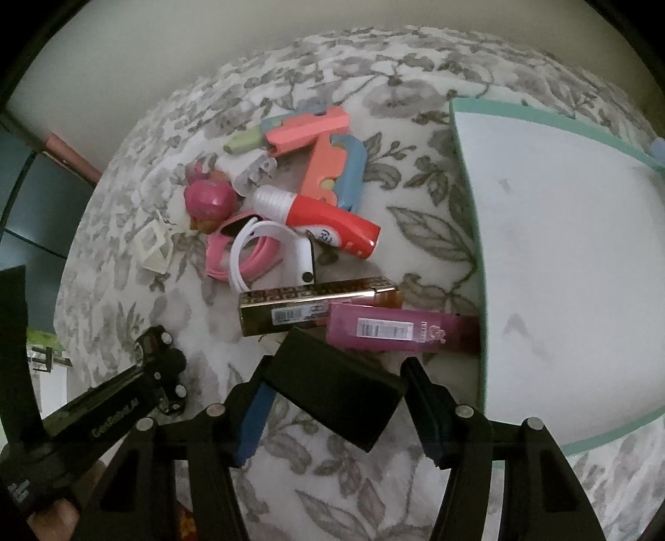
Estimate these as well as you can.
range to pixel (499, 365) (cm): 12
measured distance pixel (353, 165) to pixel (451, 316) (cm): 11
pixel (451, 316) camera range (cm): 12
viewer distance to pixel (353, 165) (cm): 16
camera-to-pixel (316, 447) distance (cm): 13
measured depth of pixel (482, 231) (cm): 14
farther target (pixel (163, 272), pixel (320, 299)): pixel (163, 272)
